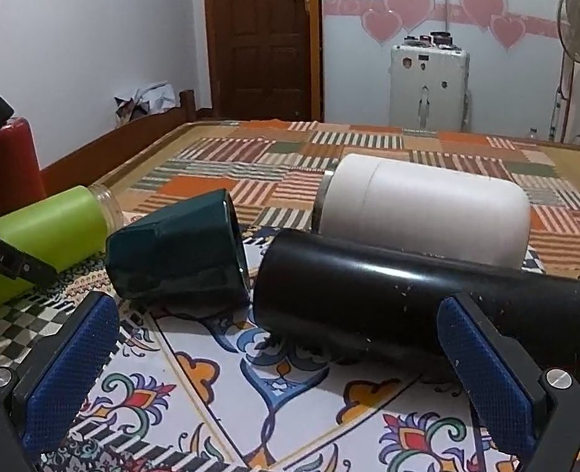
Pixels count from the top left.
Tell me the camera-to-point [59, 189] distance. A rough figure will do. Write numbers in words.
seven hundred seventy-five millimetres
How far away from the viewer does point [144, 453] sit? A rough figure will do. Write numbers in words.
one hundred fifty-two millimetres
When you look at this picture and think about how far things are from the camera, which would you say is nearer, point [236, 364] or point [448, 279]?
point [448, 279]
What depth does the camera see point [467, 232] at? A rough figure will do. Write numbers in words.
two hundred one millimetres
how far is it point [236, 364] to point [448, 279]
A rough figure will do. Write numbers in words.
one hundred twenty-two millimetres
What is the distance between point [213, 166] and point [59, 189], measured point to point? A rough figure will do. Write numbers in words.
four hundred eleven millimetres
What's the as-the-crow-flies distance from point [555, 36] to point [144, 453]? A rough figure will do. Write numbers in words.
two thousand four hundred seven millimetres
